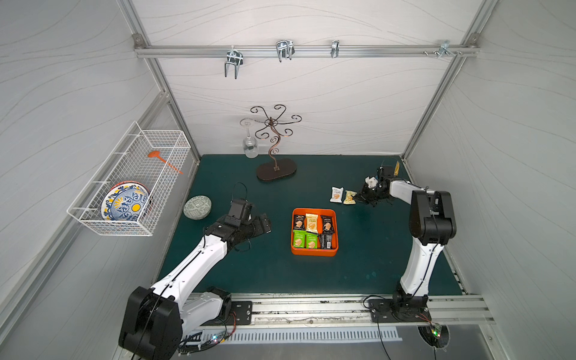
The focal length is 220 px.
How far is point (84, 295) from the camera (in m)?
0.588
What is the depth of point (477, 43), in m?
0.797
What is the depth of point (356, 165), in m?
1.189
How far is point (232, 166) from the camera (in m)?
1.188
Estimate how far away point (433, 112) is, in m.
1.034
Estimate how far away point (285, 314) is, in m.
0.760
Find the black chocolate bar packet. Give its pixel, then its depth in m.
(326, 236), 0.899 m
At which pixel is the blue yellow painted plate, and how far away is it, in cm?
(127, 200), 63.3 cm
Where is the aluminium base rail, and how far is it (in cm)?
(291, 309), 76.2 cm
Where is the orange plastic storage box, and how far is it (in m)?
(310, 252), 0.874 m
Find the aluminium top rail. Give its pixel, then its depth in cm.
(432, 50), 81.1 cm
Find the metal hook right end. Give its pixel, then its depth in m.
(444, 50), 0.780 m
